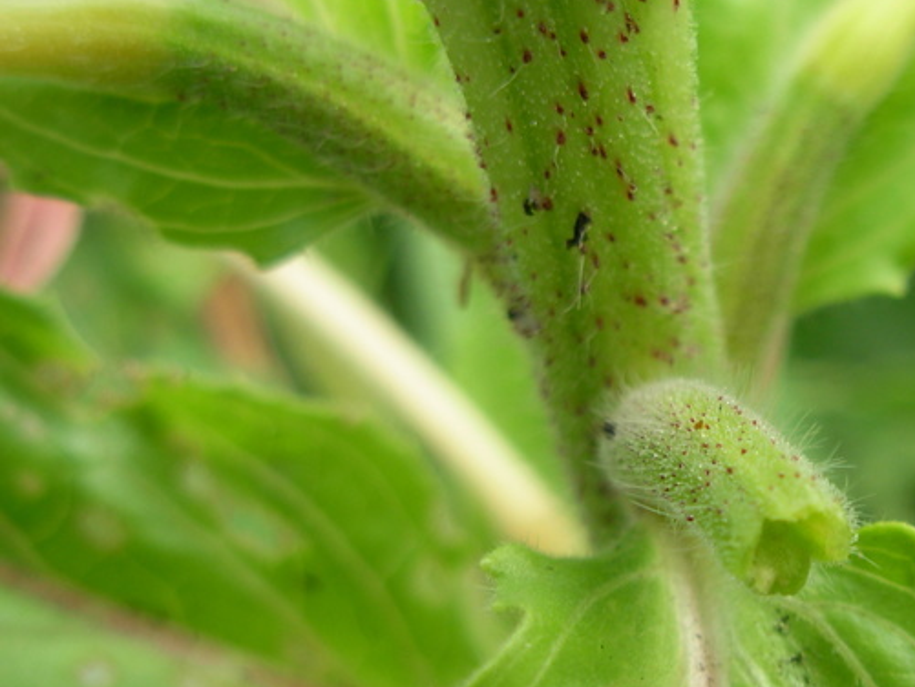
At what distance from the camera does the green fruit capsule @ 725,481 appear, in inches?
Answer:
Approximately 3.4 inches.
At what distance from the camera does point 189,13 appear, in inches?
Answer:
Approximately 3.7 inches.
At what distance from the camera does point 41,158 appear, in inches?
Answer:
Approximately 4.0 inches.
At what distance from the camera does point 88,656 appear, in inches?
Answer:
Approximately 4.6 inches.
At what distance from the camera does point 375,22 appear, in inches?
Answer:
Approximately 4.1 inches.
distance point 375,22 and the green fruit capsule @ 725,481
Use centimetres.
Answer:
Approximately 3.4 centimetres.
